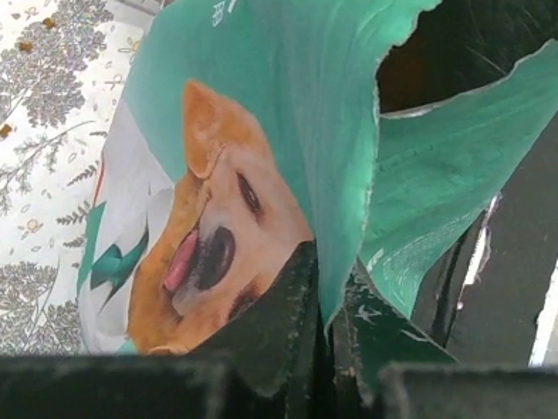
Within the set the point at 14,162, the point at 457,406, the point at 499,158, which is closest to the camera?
the point at 457,406

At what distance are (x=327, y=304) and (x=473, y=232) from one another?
14.57 inches

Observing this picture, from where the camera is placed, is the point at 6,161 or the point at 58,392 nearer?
the point at 58,392

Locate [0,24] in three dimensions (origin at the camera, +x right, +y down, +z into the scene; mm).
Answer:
(-231, -155, 523)

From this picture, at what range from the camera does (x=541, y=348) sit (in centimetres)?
42.5

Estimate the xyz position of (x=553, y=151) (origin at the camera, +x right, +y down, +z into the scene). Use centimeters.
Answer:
(21.3, -4.5, 45.5)

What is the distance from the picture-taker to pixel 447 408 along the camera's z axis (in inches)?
1.26

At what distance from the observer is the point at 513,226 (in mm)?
445

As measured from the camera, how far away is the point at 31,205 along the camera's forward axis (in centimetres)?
48.6

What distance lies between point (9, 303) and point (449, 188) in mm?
410

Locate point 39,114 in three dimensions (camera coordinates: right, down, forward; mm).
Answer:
(-190, -77, 503)

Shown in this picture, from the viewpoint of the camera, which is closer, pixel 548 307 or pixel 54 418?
pixel 54 418

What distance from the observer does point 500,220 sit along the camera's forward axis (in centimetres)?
44.7

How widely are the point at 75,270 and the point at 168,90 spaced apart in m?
0.302

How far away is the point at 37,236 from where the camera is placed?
480 millimetres

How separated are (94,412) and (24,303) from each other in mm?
475

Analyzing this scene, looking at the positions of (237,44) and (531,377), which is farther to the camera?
(237,44)

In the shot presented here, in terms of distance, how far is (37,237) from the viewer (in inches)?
18.92

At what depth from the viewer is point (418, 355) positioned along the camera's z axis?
0.082m

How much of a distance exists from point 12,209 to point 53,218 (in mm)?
33

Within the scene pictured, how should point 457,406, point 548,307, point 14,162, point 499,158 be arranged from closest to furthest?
point 457,406, point 499,158, point 548,307, point 14,162

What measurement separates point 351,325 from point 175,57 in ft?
0.424

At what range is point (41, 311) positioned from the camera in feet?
1.535
